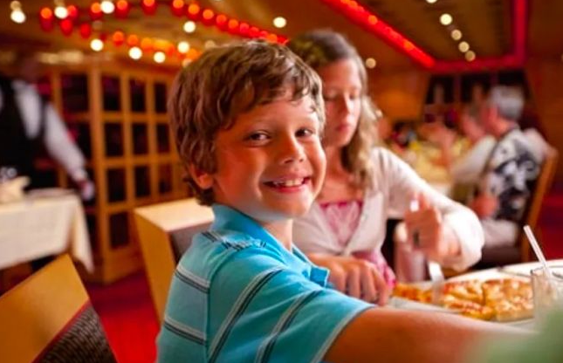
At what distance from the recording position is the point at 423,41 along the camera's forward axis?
8693 mm

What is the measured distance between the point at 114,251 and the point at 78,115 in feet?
3.77

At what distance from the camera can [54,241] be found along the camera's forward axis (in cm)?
355

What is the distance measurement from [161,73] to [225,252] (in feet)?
17.8

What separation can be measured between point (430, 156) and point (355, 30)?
2.58 meters

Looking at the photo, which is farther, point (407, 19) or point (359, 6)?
point (407, 19)

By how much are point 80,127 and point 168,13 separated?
1452 millimetres

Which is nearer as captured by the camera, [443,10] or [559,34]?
[443,10]

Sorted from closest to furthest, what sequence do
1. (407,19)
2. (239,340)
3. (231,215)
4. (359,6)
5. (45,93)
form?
(239,340) < (231,215) < (45,93) < (359,6) < (407,19)

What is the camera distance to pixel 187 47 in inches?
267

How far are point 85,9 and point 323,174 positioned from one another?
4888 millimetres

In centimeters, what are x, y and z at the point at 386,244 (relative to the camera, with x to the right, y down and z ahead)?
(55, 33, 311)

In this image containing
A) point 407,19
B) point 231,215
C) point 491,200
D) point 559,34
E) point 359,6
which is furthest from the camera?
point 559,34

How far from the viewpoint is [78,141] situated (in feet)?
15.8

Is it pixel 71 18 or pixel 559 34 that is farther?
pixel 559 34

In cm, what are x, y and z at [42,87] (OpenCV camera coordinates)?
(-189, -74, 468)

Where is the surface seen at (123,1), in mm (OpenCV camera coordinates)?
(-1317, -1502, 4926)

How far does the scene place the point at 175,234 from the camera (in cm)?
120

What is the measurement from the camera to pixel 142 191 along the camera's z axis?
5.39 metres

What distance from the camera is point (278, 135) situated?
69cm

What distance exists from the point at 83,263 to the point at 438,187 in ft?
7.71

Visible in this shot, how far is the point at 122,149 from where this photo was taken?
16.7 ft

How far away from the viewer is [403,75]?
39.8 ft
